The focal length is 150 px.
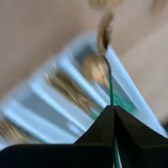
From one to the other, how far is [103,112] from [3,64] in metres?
0.182

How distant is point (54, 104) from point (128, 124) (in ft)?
0.704

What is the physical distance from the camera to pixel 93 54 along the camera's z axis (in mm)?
220

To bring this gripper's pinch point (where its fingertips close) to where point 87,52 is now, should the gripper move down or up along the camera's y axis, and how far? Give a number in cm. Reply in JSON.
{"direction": "up", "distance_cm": 6.5}

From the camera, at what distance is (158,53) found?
291 mm

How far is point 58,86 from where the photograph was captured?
257 millimetres

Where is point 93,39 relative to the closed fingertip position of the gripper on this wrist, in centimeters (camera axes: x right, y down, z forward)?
(-0.5, -8.5, 11.5)

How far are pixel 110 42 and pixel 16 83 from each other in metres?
0.161

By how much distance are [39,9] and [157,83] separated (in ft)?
0.940

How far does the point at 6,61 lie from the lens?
217 millimetres

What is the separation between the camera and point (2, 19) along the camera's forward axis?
0.620 feet

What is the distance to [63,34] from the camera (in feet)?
0.716

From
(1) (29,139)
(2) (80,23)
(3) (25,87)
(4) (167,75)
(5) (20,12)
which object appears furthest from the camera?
(4) (167,75)

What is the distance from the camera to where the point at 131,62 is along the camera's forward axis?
28.3cm

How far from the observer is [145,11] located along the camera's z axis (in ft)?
0.769

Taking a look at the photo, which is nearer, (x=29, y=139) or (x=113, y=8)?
(x=113, y=8)

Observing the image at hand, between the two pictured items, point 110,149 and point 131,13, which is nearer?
point 110,149

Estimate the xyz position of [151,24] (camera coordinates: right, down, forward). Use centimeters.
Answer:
(11.6, -10.3, 25.1)

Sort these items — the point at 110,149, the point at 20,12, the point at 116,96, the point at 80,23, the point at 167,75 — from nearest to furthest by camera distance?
the point at 110,149
the point at 20,12
the point at 80,23
the point at 116,96
the point at 167,75

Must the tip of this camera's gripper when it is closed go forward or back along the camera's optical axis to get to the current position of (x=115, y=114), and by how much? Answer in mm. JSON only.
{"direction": "back", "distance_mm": 19}

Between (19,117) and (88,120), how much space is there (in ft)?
0.452

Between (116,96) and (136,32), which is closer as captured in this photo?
(136,32)

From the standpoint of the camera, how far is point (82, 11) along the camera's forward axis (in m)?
0.209

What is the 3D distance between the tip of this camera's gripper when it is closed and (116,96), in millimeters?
204

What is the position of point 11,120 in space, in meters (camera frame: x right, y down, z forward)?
(-0.115, 0.058, 0.249)

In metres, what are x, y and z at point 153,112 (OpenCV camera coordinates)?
(0.193, 0.078, 0.400)
